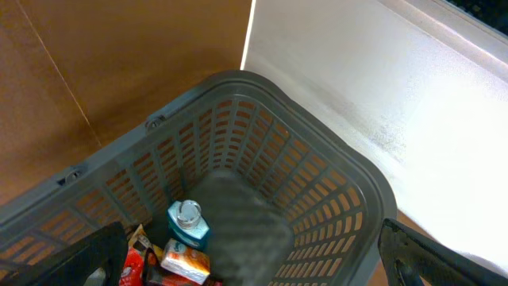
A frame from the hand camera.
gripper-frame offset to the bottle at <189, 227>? Left: 88 millimetres, down: 184 millimetres, forward: 192 millimetres.
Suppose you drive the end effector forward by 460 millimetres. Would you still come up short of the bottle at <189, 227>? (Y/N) N.
